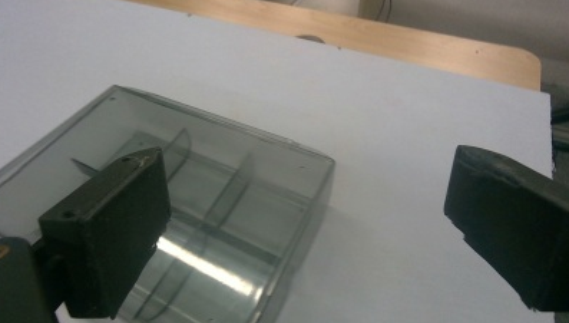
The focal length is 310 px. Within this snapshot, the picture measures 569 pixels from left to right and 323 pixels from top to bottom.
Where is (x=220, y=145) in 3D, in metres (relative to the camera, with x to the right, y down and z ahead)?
(-0.054, -0.013, 0.261)

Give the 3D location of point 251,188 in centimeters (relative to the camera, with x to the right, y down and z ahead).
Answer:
(-2.5, 2.0, 23.3)

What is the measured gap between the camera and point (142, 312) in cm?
18.5

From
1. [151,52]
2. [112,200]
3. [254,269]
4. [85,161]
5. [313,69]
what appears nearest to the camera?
[112,200]

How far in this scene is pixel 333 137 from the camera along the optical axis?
10.15 inches

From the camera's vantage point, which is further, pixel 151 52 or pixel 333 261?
pixel 151 52

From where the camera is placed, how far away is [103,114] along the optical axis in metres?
0.295

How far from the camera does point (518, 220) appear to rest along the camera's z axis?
0.071 metres

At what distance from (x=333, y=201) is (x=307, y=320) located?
0.080 m

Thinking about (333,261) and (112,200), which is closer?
(112,200)

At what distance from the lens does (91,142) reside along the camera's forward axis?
10.73 inches

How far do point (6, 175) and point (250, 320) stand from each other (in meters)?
0.234

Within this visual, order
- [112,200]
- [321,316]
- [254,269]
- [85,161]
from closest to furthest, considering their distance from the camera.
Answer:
[112,200] < [321,316] < [254,269] < [85,161]

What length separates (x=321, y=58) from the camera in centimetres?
32.6

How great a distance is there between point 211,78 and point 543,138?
0.294 m

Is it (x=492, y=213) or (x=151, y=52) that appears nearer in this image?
(x=492, y=213)

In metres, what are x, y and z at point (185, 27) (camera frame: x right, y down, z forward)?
(-0.122, -0.164, 0.383)

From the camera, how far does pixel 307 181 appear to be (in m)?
0.234

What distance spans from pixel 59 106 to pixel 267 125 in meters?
0.210

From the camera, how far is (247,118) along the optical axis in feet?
0.915

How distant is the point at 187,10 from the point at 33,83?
22.3 cm

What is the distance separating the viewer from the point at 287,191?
22.9cm

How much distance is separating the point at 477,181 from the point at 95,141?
29.2cm
